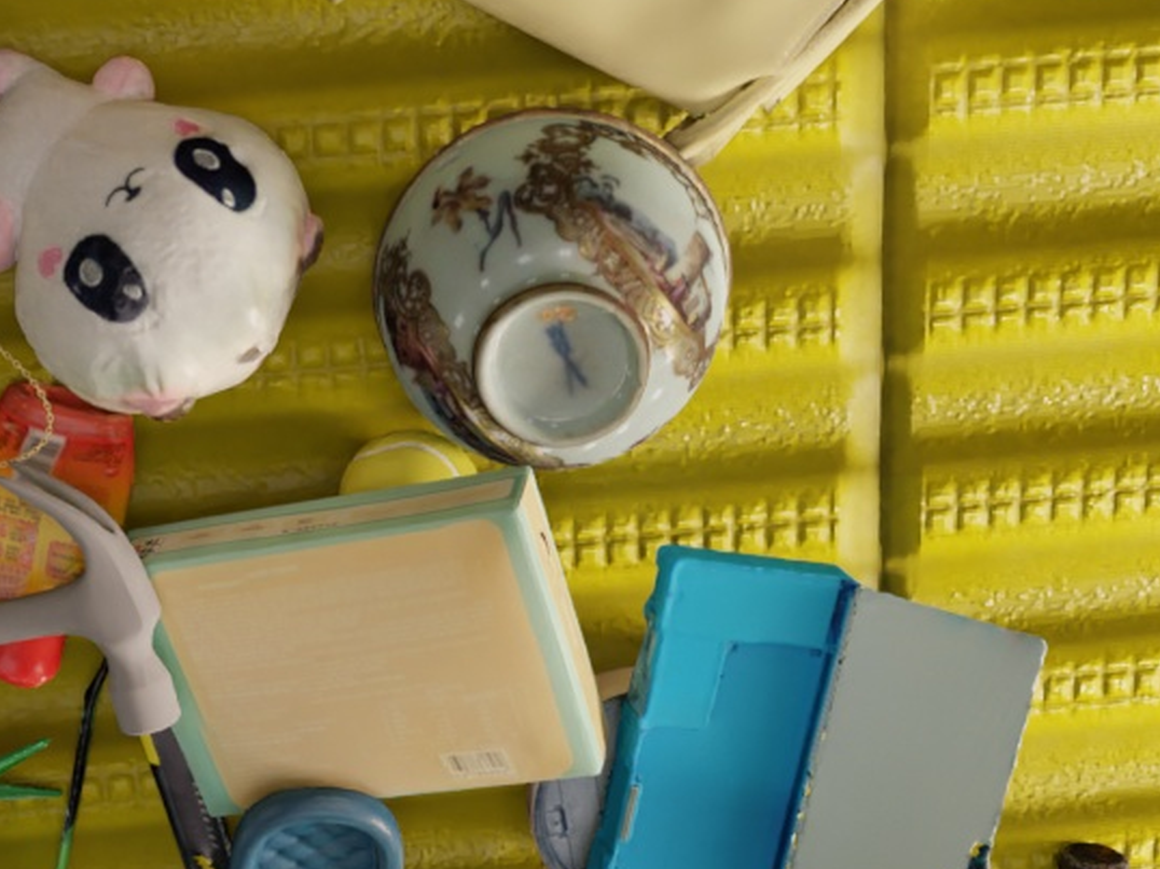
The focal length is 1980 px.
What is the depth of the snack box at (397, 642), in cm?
88.2
